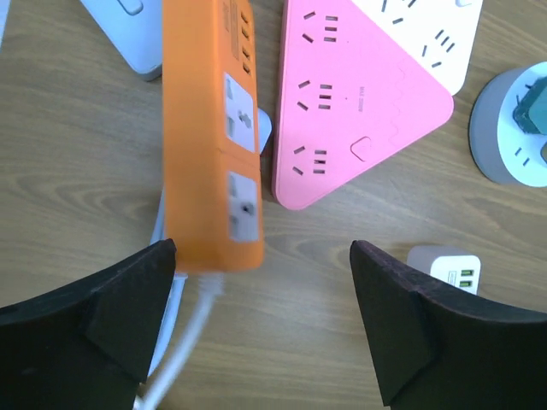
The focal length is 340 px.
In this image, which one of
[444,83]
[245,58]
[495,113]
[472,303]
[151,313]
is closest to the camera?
[472,303]

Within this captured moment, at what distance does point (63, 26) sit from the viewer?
0.205 m

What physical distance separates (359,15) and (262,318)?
0.223m

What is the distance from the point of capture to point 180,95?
0.155 meters

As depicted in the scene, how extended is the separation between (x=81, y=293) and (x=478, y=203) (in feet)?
1.038

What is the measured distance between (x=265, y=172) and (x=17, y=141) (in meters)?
0.160

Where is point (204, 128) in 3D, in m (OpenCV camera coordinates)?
(-0.033, -0.037, 0.153)

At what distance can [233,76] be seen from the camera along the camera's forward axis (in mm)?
167

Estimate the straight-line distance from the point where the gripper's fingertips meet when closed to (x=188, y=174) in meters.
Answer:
0.048

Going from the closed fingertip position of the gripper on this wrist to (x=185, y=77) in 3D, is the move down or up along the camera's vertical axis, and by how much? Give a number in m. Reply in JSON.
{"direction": "up", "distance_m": 0.078}

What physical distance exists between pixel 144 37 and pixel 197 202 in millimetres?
109

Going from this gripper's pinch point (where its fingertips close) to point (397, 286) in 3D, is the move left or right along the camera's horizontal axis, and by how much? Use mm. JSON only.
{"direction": "right", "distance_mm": 41}

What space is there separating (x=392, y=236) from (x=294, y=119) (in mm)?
137

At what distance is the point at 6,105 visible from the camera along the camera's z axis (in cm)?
20.4

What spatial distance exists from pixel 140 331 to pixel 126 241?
0.434 feet

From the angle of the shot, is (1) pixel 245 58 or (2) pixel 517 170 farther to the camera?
(2) pixel 517 170

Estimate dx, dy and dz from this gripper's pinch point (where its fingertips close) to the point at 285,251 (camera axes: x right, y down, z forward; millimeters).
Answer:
(13, 16, 111)

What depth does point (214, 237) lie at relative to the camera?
152 millimetres

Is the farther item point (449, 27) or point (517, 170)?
point (517, 170)

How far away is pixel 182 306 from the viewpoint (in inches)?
9.71

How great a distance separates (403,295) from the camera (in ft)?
0.300

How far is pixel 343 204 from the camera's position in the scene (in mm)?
267

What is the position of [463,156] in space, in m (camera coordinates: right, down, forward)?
(0.163, -0.046, 0.288)

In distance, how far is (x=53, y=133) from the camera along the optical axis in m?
0.212

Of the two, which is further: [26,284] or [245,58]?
[26,284]

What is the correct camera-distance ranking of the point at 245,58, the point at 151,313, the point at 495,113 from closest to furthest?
the point at 151,313 < the point at 245,58 < the point at 495,113

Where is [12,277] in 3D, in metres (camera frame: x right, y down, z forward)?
(-0.174, 0.045, 0.218)
